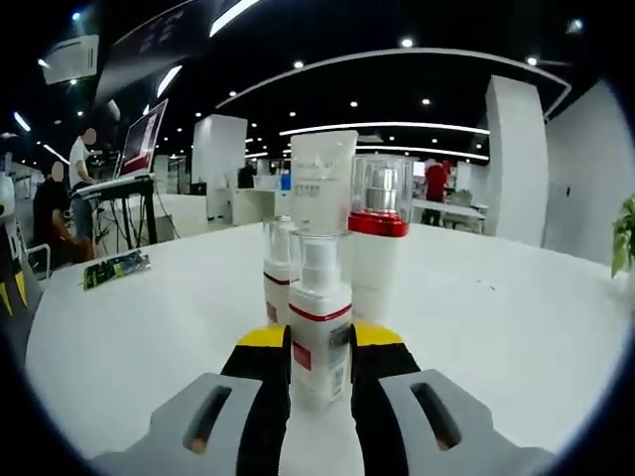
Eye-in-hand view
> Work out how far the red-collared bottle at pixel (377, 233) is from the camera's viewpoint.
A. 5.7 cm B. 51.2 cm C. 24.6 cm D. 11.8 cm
D.
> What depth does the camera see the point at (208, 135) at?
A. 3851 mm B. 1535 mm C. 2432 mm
A.
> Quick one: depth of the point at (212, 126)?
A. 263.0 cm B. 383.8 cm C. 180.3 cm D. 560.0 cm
B.
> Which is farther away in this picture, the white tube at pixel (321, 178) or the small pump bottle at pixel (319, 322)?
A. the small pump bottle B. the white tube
B.
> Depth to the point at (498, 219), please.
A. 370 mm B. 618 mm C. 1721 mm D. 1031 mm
C.
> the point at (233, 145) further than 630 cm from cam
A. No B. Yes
A.
